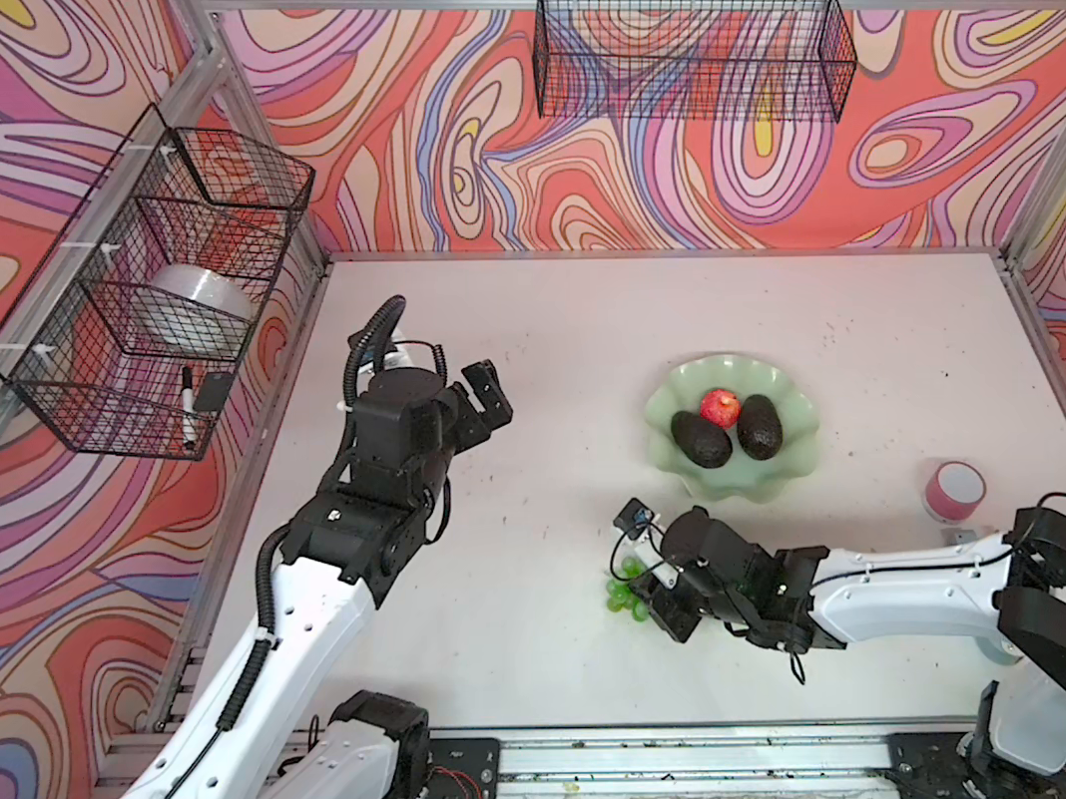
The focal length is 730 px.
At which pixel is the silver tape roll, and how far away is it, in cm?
(223, 300), 74.8 cm
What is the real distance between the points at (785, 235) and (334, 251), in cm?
77.8
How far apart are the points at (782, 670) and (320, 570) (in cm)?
54.6
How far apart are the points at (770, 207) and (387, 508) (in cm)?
85.0
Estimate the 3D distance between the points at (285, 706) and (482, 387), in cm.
31.1
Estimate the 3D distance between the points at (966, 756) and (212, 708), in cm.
69.8
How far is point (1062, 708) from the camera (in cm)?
54.0
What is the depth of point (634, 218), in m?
1.23
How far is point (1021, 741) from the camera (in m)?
0.61
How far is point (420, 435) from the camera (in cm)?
57.4
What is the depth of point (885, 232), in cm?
126.5
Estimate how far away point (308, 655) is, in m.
0.47
